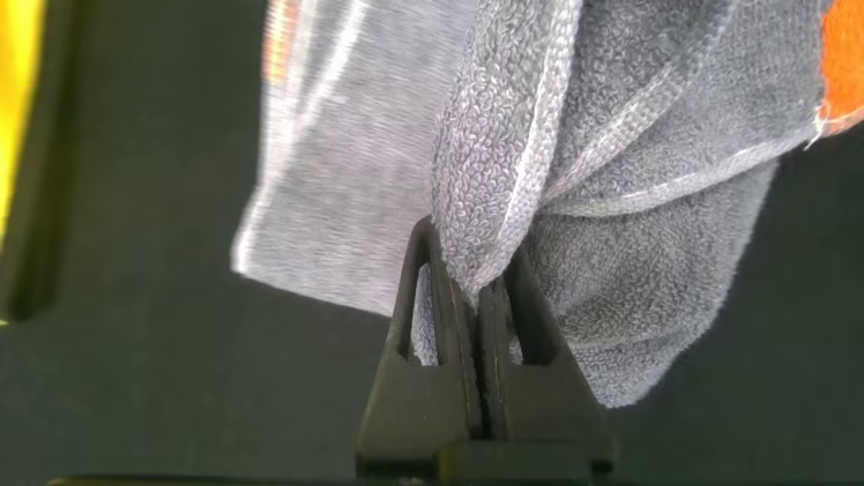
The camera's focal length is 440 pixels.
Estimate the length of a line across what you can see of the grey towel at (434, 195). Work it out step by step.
Actual size ≈ 19.1 cm
Endpoints: (257, 190), (759, 205)
Size in pixels = sqrt((759 - 257)^2 + (205 - 190)^2) = 502 px
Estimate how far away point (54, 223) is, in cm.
17.9
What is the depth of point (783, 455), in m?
0.196
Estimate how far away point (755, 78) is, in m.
0.150
